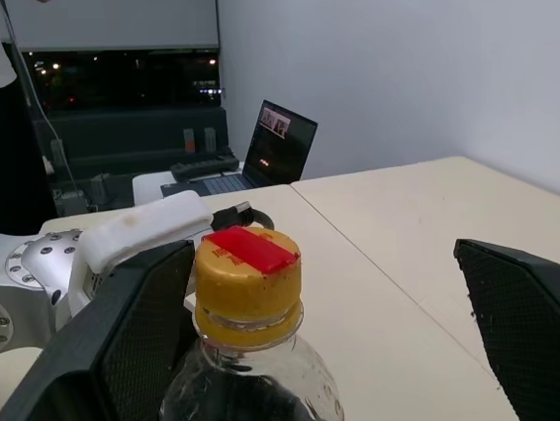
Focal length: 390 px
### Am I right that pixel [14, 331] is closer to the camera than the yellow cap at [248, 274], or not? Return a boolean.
False

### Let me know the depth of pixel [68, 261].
The depth is 208 mm.

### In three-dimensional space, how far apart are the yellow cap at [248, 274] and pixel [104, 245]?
Around 54 mm.

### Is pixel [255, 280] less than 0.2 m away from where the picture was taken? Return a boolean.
True

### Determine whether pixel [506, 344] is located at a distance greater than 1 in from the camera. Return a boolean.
True

